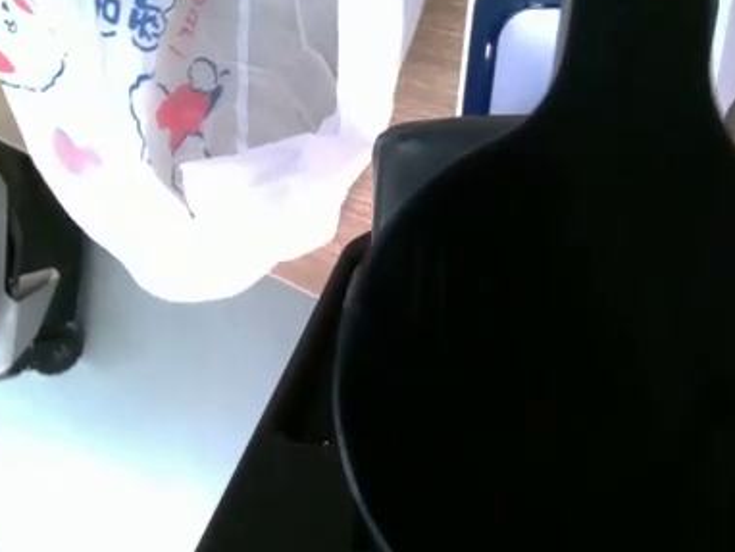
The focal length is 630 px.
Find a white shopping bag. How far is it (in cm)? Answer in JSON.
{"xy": [195, 54], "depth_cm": 40.1}
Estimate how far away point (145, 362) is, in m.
1.448
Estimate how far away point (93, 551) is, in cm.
161.9
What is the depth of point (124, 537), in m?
1.543
